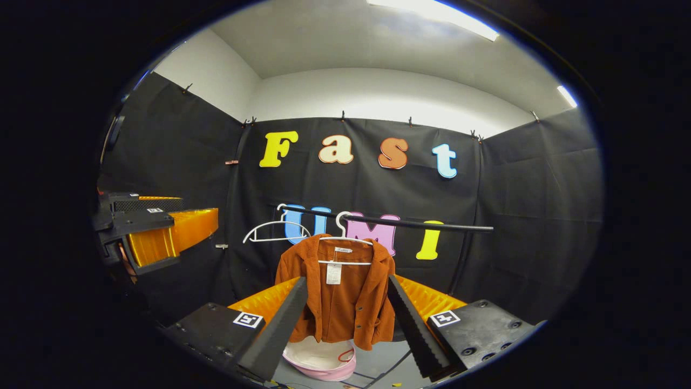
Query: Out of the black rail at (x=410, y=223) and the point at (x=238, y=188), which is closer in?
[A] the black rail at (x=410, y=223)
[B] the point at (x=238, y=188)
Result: A
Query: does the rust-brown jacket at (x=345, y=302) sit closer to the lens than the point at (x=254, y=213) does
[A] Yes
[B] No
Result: A
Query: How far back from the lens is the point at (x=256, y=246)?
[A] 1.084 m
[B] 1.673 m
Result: A
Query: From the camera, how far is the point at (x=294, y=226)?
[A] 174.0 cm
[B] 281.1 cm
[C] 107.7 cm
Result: C
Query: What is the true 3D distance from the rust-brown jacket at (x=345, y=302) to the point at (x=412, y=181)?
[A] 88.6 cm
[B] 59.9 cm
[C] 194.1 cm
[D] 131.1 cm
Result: A
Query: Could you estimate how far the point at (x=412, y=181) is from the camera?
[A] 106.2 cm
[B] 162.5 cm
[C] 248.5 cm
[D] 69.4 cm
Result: A
